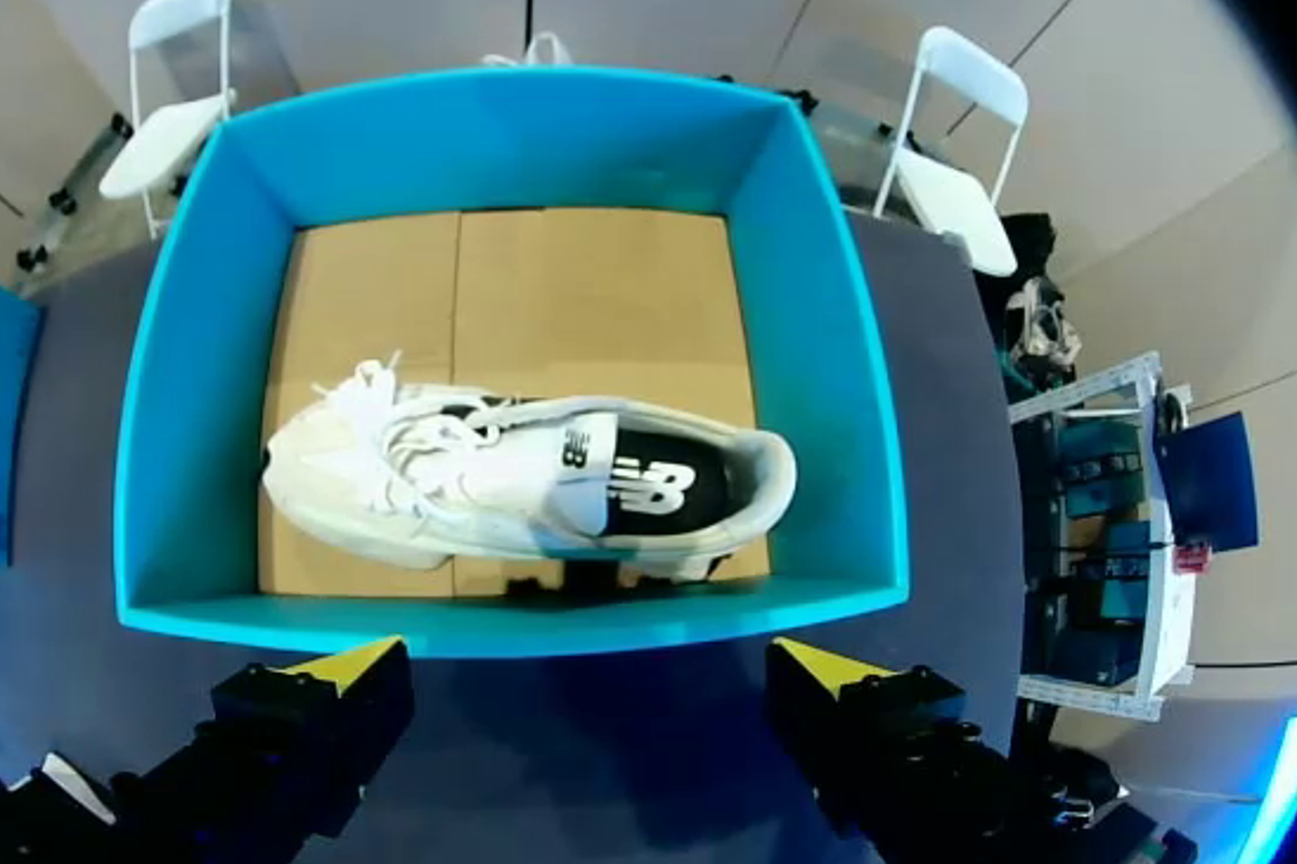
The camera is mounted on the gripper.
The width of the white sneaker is 7.1 centimetres.
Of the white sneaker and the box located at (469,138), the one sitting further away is the box.
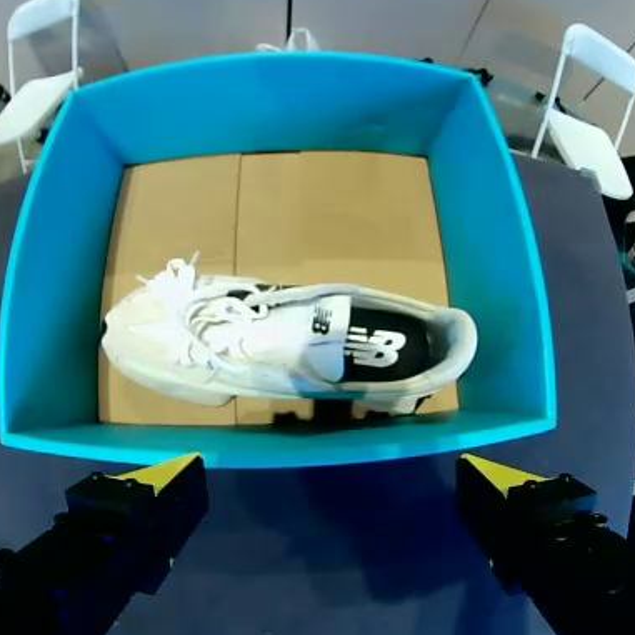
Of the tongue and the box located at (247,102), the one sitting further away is the box.
